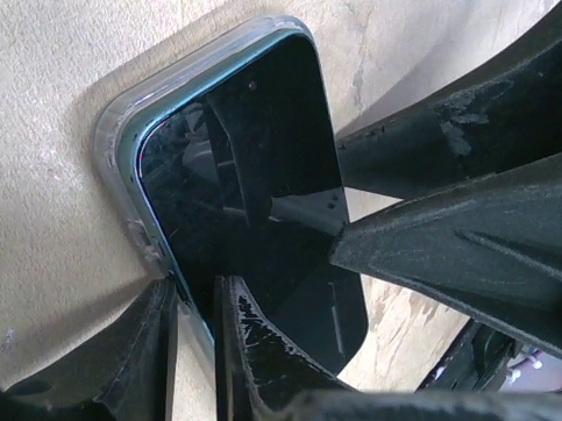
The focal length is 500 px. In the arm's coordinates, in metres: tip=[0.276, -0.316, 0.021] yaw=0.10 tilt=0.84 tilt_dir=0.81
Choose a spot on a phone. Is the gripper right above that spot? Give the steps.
Phone: at (215, 155)
Going straight down, the gripper lands at: (198, 288)
Offset right in the image: about 0.004 m
Offset up in the image: about 0.041 m
Image right, in the arm's axes = (cos(yaw), sin(yaw)) = (cos(0.10), sin(0.10)) = (0.995, 0.100)
Image up, in the arm's axes = (-sin(yaw), cos(yaw)) = (-0.100, 0.995)
Move = offset right * image right + offset up * image up = 0.004 * (0.995, 0.100) + 0.041 * (-0.100, 0.995) = (0.000, 0.041) m
Goal = tip + move = (0.276, -0.316) + (0.000, 0.041) = (0.276, -0.275) m
Length of the move = sqrt(0.000^2 + 0.041^2) = 0.041 m
Lined up (within 0.02 m)? 0.041 >= 0.02, so no
